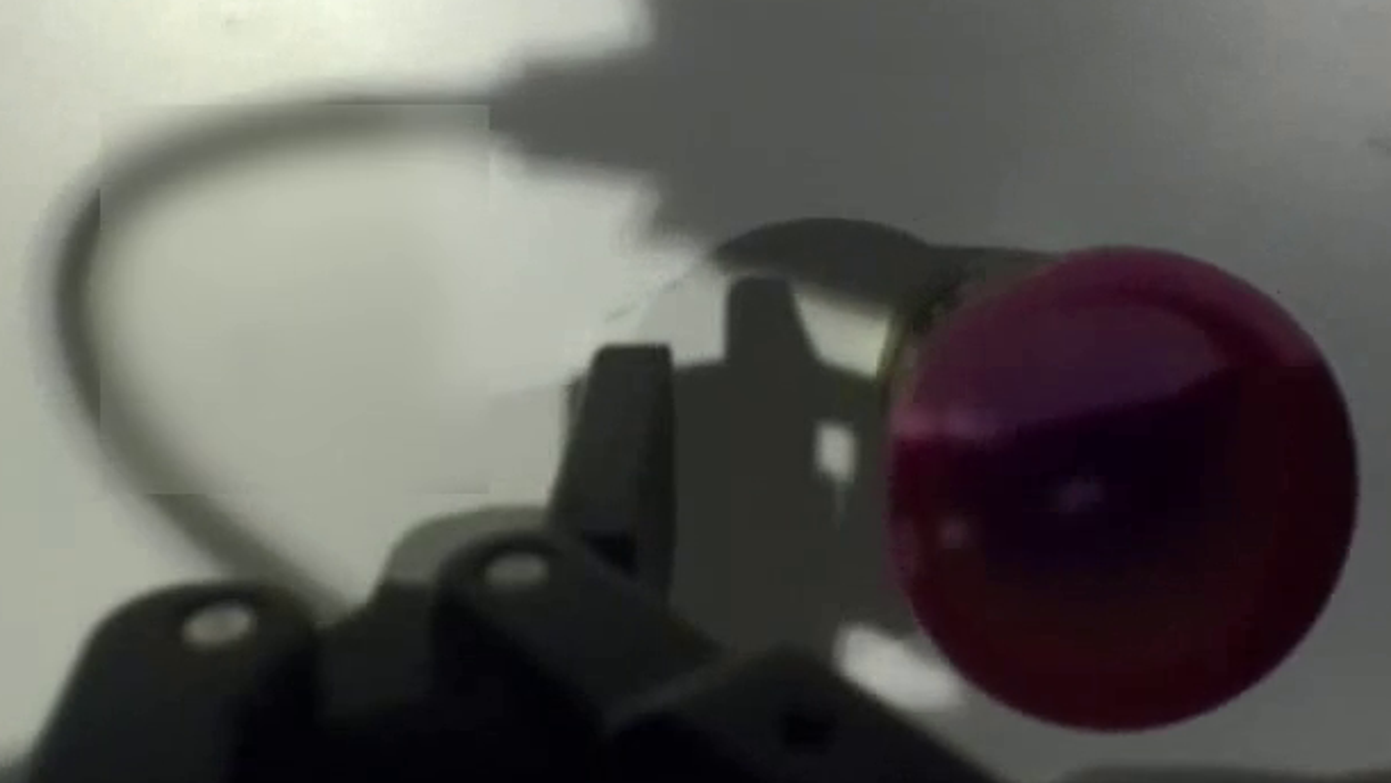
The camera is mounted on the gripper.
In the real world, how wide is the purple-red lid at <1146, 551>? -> The purple-red lid at <1146, 551>: about 5.2 centimetres.
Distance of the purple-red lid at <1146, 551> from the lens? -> Roughly 18.4 centimetres from the viewpoint.
